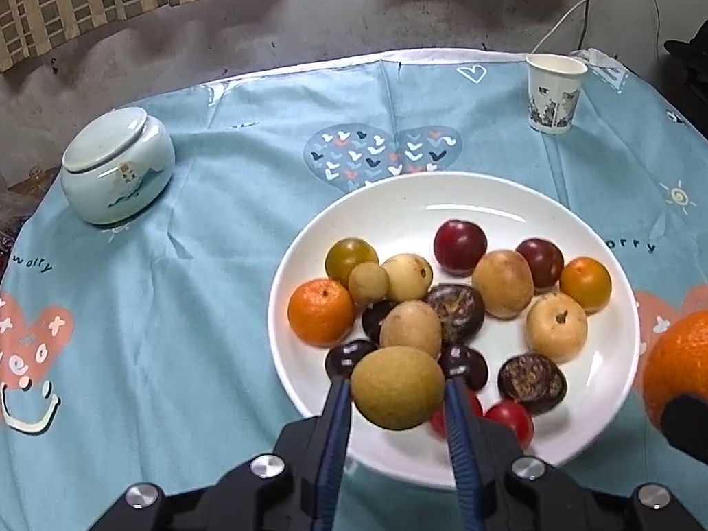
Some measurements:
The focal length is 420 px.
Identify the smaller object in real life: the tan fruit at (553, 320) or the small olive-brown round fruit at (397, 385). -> the small olive-brown round fruit
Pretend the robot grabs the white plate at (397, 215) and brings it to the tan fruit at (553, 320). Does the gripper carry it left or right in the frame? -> right
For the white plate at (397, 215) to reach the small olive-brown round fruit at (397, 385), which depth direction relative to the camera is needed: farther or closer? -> closer
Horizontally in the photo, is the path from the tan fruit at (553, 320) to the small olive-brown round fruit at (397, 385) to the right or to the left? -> left
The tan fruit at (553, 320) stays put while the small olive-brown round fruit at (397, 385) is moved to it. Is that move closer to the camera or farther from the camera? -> farther
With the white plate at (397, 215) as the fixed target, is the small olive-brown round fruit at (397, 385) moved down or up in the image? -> up
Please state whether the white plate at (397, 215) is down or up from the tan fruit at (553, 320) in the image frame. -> up
